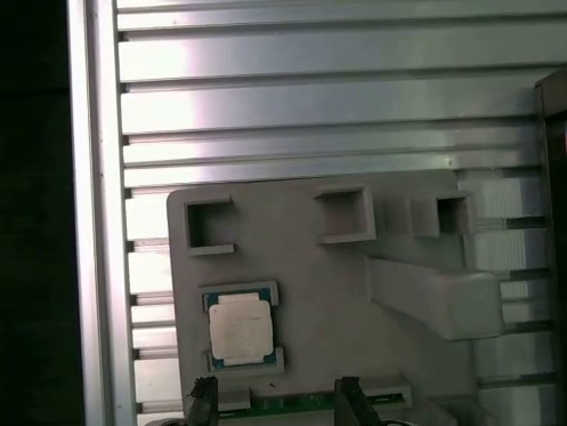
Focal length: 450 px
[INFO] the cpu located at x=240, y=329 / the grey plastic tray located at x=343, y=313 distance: 7.8 cm
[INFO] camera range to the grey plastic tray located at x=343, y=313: 33.6 cm
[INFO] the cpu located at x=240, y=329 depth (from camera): 31.3 cm
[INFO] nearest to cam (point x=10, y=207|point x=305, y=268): point x=305, y=268
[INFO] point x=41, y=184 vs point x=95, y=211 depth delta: 79.8 cm
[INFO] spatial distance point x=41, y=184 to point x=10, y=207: 10.0 cm
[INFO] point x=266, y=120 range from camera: 34.3 cm
